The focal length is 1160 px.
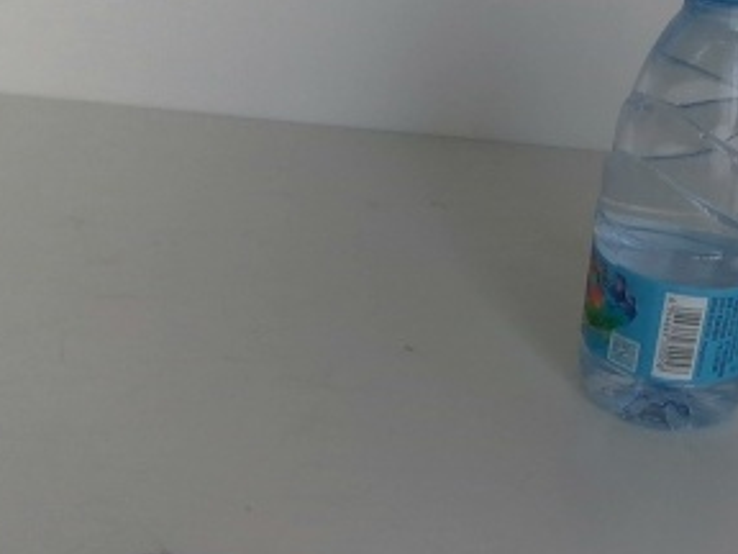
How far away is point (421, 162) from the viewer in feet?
1.995

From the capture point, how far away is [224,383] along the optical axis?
430 mm

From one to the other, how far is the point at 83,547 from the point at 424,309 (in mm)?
179

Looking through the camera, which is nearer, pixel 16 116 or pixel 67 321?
pixel 67 321

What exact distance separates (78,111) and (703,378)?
38.9 centimetres

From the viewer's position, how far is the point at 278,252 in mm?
518

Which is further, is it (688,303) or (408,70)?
(408,70)

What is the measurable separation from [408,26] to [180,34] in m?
0.121

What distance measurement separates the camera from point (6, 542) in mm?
355

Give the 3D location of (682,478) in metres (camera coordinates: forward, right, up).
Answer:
(0.387, 0.107, -0.069)

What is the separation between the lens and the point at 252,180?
58.0 centimetres

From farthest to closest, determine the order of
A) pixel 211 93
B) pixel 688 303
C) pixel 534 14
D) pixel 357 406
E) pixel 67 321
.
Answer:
pixel 211 93 → pixel 534 14 → pixel 67 321 → pixel 357 406 → pixel 688 303

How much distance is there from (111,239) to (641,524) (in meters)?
0.270

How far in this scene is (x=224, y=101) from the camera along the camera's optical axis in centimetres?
64.9

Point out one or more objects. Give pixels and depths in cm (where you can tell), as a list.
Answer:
- small blue-capped water bottle (690, 185)
- grey table (188, 352): 44.6 cm

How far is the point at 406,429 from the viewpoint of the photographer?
0.408 meters

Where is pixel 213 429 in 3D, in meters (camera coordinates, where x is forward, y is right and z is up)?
(0.405, -0.053, -0.053)

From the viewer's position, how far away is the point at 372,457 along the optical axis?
0.393 meters
